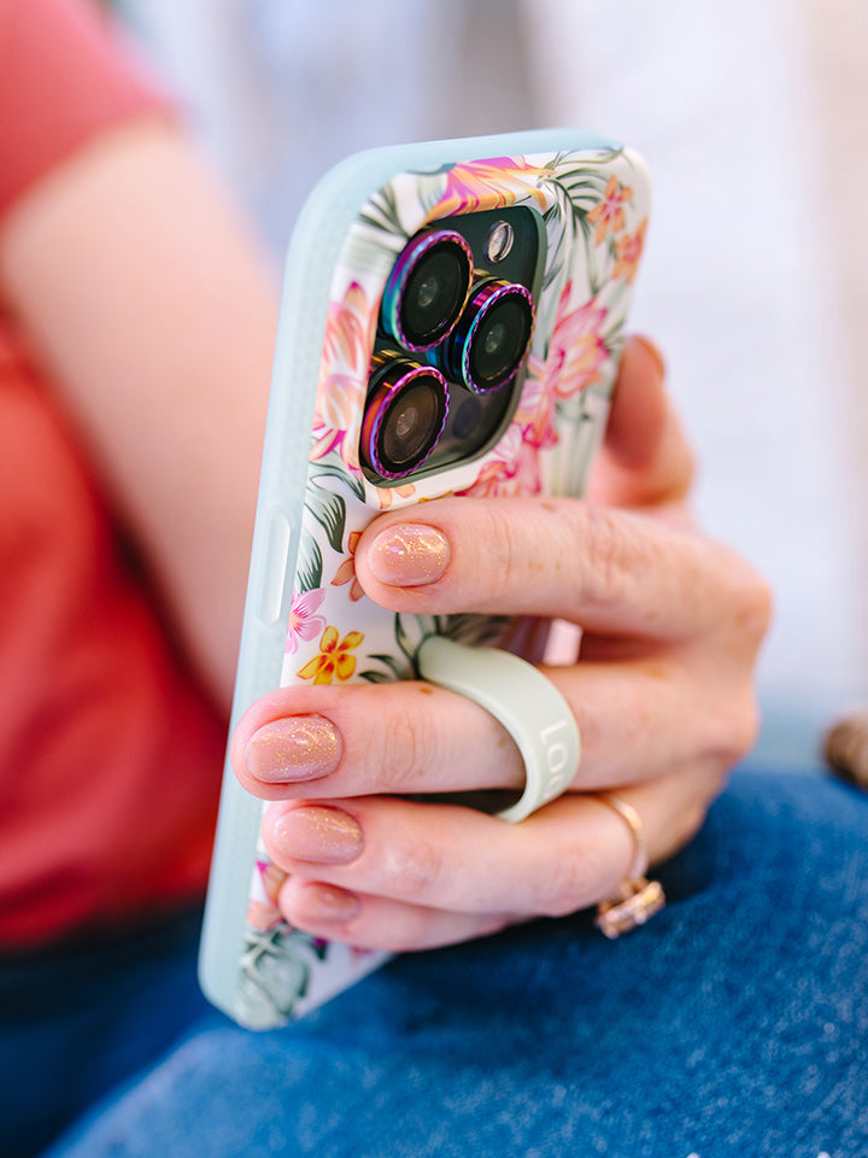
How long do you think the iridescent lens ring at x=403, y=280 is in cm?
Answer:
1.5 centimetres.
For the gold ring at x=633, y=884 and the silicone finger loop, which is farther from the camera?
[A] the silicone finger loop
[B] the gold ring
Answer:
B
